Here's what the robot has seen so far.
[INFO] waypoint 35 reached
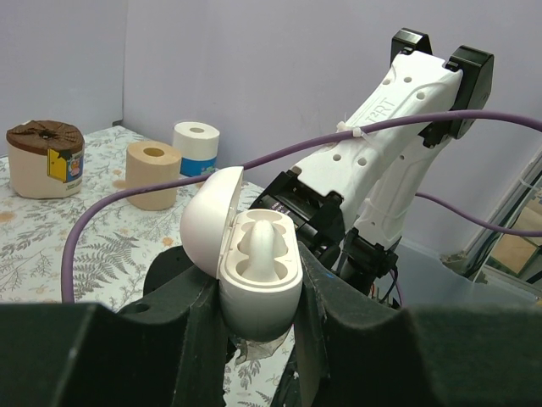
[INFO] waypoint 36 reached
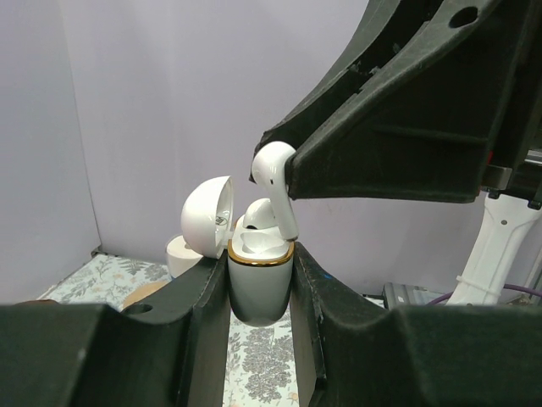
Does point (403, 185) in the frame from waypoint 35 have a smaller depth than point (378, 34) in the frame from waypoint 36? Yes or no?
No.
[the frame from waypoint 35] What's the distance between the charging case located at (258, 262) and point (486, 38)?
30.0 in.
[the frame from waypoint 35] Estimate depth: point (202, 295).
3.3 in.
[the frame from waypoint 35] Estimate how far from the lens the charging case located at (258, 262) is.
3.5 in.
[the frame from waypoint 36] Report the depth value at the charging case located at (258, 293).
4.3 in.
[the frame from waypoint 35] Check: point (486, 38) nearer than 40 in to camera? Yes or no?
Yes.
